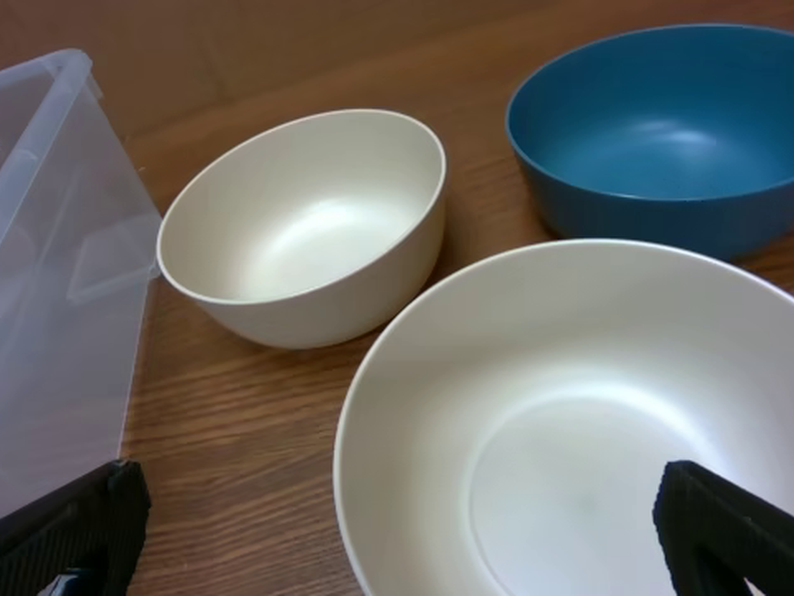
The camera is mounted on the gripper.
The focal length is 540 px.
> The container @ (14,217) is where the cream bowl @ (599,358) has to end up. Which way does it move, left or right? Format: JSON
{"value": "left"}
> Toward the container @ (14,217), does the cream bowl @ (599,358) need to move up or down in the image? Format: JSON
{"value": "up"}
